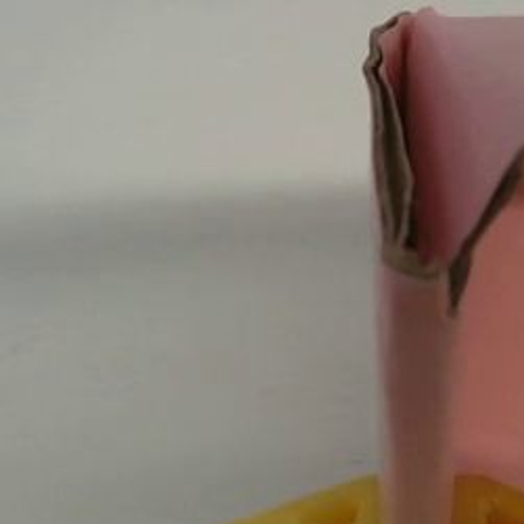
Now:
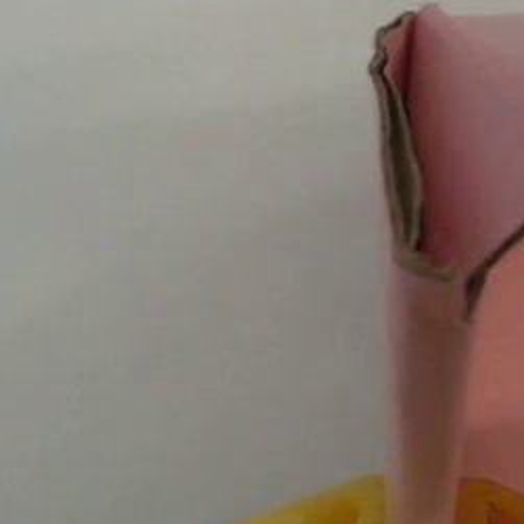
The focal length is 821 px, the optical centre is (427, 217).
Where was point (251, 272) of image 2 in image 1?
[318, 251]
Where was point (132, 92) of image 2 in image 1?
[243, 100]
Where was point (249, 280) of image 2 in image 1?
[315, 257]
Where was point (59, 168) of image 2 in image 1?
[169, 141]
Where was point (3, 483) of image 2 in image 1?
[63, 368]
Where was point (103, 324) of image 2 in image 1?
[181, 264]
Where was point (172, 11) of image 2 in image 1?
[289, 50]
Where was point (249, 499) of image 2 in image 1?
[281, 425]
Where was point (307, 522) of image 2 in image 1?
on the gripper
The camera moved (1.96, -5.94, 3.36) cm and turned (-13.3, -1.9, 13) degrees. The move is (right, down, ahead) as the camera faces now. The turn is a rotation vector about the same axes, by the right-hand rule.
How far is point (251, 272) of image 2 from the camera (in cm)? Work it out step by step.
Match in image 1: (318, 251)
Lens distortion: small
With the camera's turn undone = (318, 251) rotated by (13.3, 1.9, -13) degrees = (333, 81)
Shift in y = 81 - 272 = -191 px
Pixels from centre = 81 - 217 = -136 px
Depth = (focal length · move down - pixels from centre · move ahead) / shift = (821 · (-5.94) - (-136) · 3.36) / (-191) = (-4876.74 - (-456.96)) / (-191) = -4419.78 / (-191) = 23.1 cm
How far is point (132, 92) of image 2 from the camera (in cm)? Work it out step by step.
Match in image 1: (243, 100)
Lens distortion: small
With the camera's turn undone = (243, 100) rotated by (13.3, 1.9, -13) degrees = (217, -56)
Shift in y = -56 - 92 = -148 px
Pixels from centre = -56 - 217 = -273 px
Depth = (focal length · move down - pixels from centre · move ahead) / shift = (821 · (-5.94) - (-273) · 3.36) / (-148) = (-4876.74 - (-917.28)) / (-148) = -3959.46 / (-148) = 26.8 cm
